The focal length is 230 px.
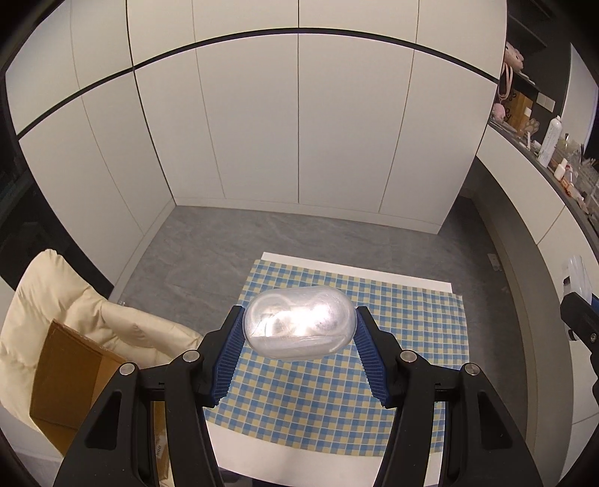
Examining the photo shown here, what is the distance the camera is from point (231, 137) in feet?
3.36

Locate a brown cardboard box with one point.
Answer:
[71,378]

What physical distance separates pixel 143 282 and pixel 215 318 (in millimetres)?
508

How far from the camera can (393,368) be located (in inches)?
2.76

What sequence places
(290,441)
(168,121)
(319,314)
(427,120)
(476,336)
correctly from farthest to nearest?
(168,121), (476,336), (427,120), (290,441), (319,314)

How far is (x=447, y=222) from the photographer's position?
4.468 feet

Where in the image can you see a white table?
(285,455)

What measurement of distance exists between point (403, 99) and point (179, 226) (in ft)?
4.64

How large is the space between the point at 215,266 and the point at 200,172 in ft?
1.88

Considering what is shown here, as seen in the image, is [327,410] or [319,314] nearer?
[319,314]

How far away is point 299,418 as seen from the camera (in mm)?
363

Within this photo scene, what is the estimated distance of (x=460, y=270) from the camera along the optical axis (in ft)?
3.64

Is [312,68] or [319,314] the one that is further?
[312,68]

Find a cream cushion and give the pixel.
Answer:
[60,300]

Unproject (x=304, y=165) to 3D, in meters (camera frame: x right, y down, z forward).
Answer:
(0.029, -0.445, 1.103)

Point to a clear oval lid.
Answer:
(298, 325)

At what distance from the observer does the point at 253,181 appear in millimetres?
1229

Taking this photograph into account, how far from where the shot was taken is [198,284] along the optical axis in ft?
3.49

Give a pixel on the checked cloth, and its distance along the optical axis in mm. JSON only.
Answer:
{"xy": [337, 393], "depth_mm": 393}

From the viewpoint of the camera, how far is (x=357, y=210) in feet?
4.17

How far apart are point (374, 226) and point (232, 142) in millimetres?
921

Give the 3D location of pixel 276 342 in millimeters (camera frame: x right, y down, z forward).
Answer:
(-10, 43, 105)
